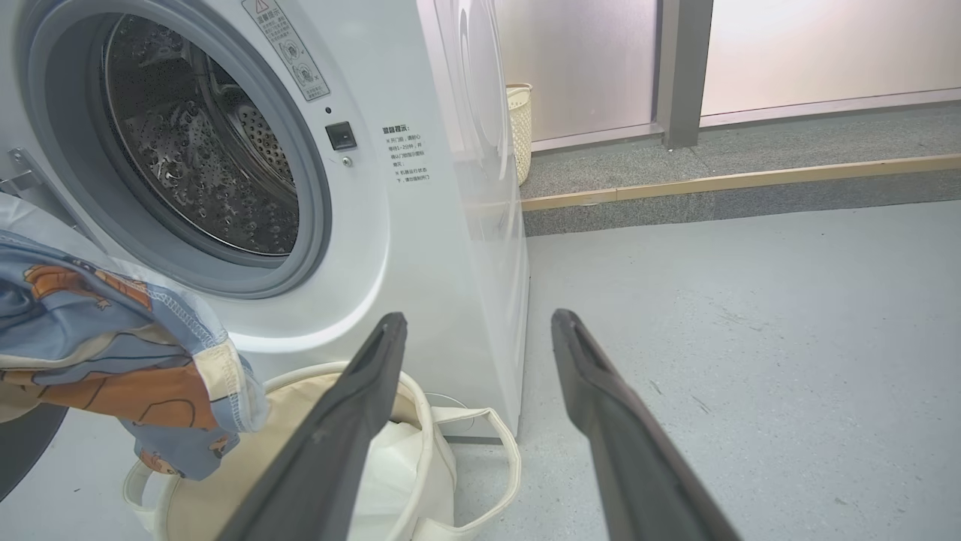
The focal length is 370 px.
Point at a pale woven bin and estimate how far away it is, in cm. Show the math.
Pixel: (519, 91)
Edge pixels: (519, 84), (521, 183)
Span in pixels = sqrt((521 - 519)^2 + (183 - 84)^2) = 99 px
Physical span ≈ 26.4 cm
Distance from the camera = focal length * physical span / span in pixels = 370 * 26.4 / 99 = 98.7 cm
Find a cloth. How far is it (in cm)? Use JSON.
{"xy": [118, 350], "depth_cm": 21.1}
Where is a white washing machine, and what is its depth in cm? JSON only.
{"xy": [261, 140], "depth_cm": 74.6}
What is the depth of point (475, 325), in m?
0.42
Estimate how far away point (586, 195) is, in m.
1.01
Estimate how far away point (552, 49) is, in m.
1.10
